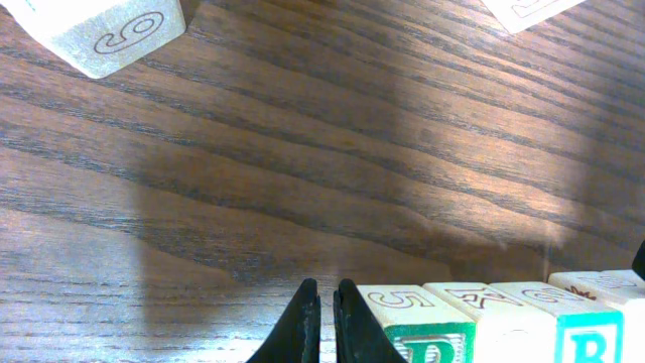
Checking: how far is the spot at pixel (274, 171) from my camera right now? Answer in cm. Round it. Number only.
10
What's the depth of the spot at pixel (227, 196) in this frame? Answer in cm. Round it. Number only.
10
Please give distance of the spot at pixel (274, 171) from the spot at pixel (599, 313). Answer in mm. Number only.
114
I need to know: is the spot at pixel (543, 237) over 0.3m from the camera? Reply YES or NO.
NO
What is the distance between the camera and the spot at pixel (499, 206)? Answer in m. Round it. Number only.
0.13
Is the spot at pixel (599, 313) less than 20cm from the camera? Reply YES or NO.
YES
